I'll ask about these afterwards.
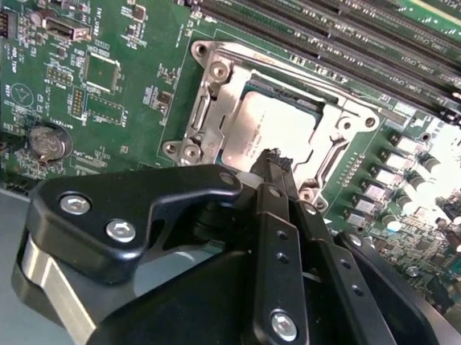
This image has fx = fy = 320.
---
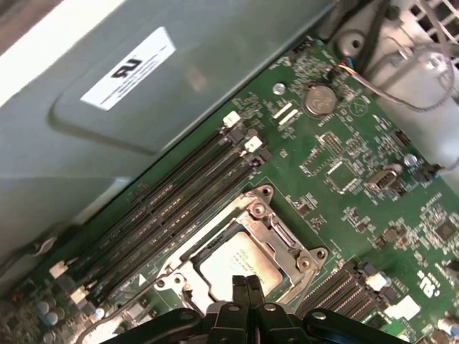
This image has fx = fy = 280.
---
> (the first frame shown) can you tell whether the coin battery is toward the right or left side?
left
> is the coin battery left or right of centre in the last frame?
right
